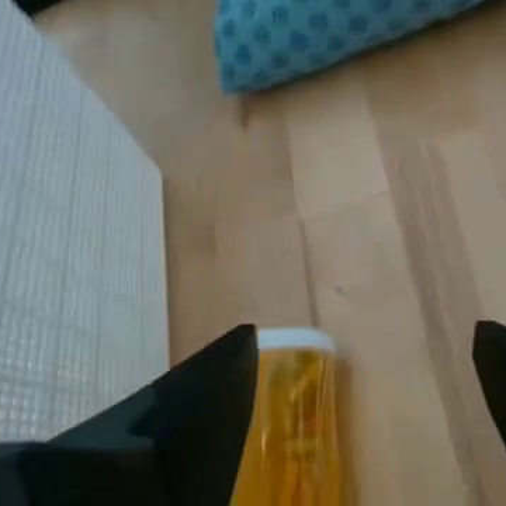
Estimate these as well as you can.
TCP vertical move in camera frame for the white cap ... Down
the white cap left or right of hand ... Left
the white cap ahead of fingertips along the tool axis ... 5.9 cm
